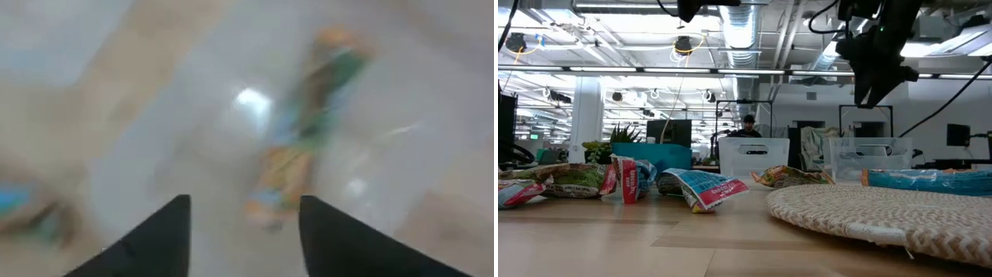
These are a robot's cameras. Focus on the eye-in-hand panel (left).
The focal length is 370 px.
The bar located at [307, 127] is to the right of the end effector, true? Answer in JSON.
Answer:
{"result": true}
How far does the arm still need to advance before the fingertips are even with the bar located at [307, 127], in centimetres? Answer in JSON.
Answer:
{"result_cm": 15.0}
